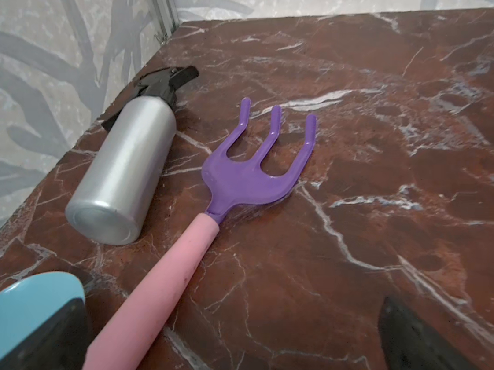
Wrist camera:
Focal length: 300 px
Q: left or right to line up w/ the pink handle at pixel (119, 347)?
A: left
Q: Give me the depth of the pink handle at pixel (119, 347). Give it in metres.
A: 0.143
Q: What vertical correction in the tool frame aligns the tool tip with the pink handle at pixel (119, 347)? Give it in metres. Count down as positive.
A: +0.059
Q: left or right of the gripper, the silver spray bottle at pixel (107, 208)?
A: left
Q: How far in front of the end effector tip, along its axis, is the silver spray bottle at pixel (107, 208)? Give it in metres.
A: 0.083
